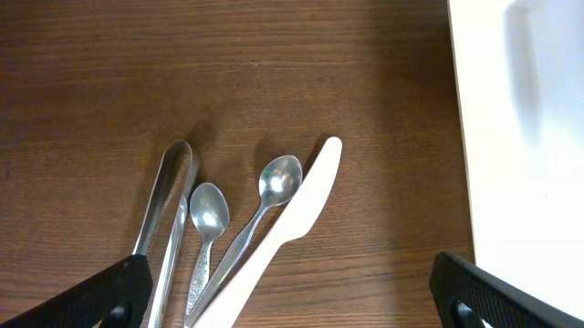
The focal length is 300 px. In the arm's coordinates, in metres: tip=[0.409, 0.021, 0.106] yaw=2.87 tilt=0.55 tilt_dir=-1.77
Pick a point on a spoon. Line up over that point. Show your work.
Spoon: pixel (210, 210)
Going straight down, the gripper lands at: (298, 228)
Error right in the picture ≈ -0.058 m
Error up in the picture ≈ 0.013 m
Picture right, in the arm's axes = (cos(yaw), sin(yaw)) = (cos(2.87), sin(2.87)) = (-0.963, 0.268)
Picture up, in the arm's axes = (-sin(yaw), cos(yaw)) = (-0.268, -0.963)
Move = error right · picture right + error up · picture up = -0.058 · (-0.963, 0.268) + 0.013 · (-0.268, -0.963) = (0.052, -0.028) m
New position = tip + move = (0.409, 0.021) + (0.052, -0.028) = (0.461, -0.007) m
Distance to move = √(0.052² + (-0.028)²) = 0.059 m
Lined up before moving (within 0.02 m)? 0.059 ≥ 0.02, so no
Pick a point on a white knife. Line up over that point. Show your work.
White knife: pixel (298, 217)
Going straight down, the gripper lands at: (298, 228)
Error right in the picture ≈ 0.000 m
Error up in the picture ≈ 0.008 m
Picture right, in the arm's axes = (cos(yaw), sin(yaw)) = (cos(2.87), sin(2.87)) = (-0.963, 0.268)
Picture up, in the arm's axes = (-sin(yaw), cos(yaw)) = (-0.268, -0.963)
Move = error right · picture right + error up · picture up = 0.000 · (-0.963, 0.268) + 0.008 · (-0.268, -0.963) = (-0.002, -0.008) m
New position = tip + move = (0.409, 0.021) + (-0.002, -0.008) = (0.407, 0.013) m
Distance to move = √((-0.002)² + (-0.008)²) = 0.008 m
Lined up before moving (within 0.02 m)? 0.008 < 0.02, so yes
